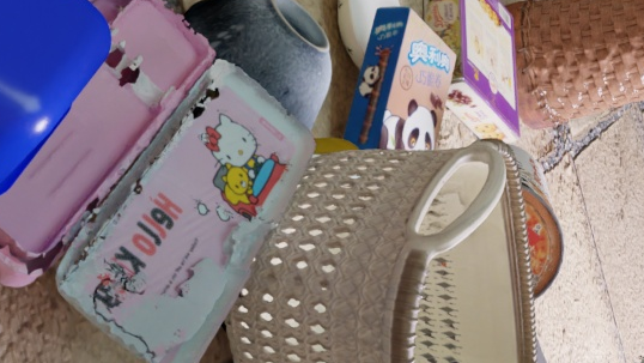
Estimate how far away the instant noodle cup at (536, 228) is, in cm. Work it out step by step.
Edge pixels: (488, 139), (545, 292)
True size ≈ 14.1 cm
Size in pixels = √((545 − 488)² + (292 − 139)²) = 163 px
Focal length ≈ 1100 px
Distance = focal length × true size / size in pixels = 1100 × 14.1 / 163 = 95.2 cm
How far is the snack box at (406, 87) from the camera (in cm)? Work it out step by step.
Edge pixels: (411, 9), (381, 150)
True size ≈ 11.1 cm
Size in pixels = √((411 − 381)² + (150 − 9)²) = 144 px
Distance = focal length × true size / size in pixels = 1100 × 11.1 / 144 = 84.8 cm
